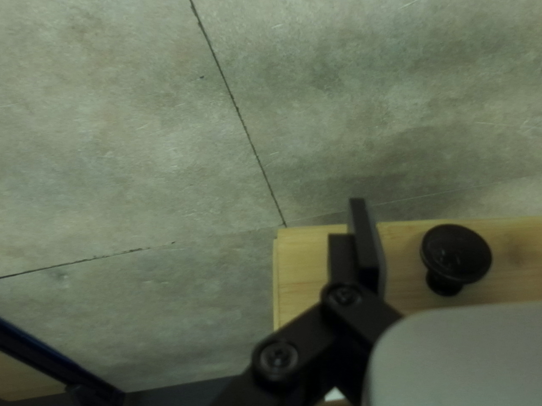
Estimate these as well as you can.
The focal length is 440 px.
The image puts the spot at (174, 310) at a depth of 46.7 cm.
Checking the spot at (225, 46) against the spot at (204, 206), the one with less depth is the spot at (225, 46).
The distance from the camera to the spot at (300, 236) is 22.7 cm.
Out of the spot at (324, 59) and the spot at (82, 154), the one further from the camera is the spot at (82, 154).
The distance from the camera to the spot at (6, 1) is 22.5 cm.
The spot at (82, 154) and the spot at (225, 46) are 12.6 cm apart.
